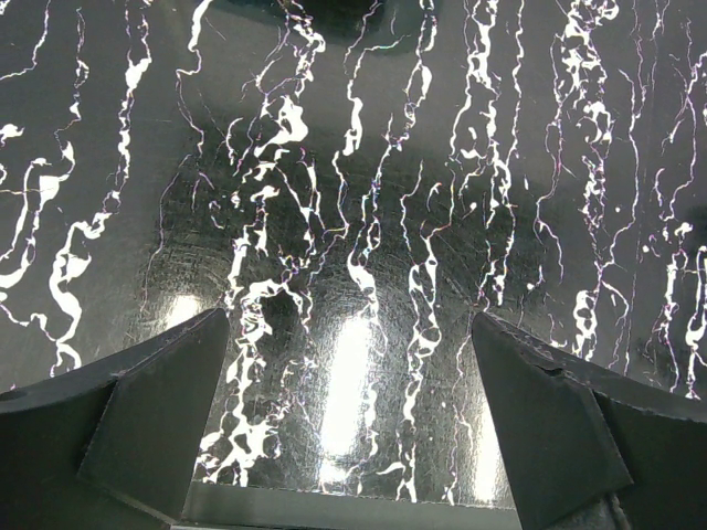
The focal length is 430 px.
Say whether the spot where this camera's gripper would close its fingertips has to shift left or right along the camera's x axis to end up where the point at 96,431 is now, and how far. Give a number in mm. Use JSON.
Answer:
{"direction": "left", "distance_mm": 45}

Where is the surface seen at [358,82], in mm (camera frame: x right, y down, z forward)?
(3, -162, 373)

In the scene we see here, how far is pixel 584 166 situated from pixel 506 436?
37.6cm

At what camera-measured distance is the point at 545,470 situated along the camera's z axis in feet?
0.313

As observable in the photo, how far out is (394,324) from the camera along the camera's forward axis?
36.2cm

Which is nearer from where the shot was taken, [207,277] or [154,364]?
[154,364]

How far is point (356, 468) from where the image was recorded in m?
0.345

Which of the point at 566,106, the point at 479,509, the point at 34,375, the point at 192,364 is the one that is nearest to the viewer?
the point at 192,364

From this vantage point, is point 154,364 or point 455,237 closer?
point 154,364

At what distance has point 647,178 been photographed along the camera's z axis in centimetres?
43.0

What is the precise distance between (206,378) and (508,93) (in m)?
0.388

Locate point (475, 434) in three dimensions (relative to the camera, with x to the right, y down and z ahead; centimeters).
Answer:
(10.4, 14.2, 36.9)

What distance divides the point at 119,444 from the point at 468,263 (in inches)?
13.10

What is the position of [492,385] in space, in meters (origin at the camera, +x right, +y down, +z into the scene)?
(0.042, 0.036, 0.132)

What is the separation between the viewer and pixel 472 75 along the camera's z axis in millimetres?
397

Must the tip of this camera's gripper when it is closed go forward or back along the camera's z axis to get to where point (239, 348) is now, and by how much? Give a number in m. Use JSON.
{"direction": "forward", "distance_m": 0.184}

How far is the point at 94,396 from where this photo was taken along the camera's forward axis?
77mm

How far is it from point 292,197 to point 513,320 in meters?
0.222

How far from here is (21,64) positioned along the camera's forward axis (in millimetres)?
317

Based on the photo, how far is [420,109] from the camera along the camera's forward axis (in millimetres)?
383

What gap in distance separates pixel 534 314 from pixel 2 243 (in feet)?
1.403

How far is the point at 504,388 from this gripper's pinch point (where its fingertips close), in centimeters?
5.4

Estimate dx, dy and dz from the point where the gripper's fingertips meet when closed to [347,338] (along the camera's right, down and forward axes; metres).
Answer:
(-0.004, 0.037, 0.203)

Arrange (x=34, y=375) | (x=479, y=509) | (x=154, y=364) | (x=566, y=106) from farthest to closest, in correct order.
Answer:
(x=566, y=106), (x=479, y=509), (x=34, y=375), (x=154, y=364)

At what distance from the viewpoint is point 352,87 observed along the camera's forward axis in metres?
0.371

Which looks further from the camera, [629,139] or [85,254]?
[629,139]

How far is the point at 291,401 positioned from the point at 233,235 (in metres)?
0.138
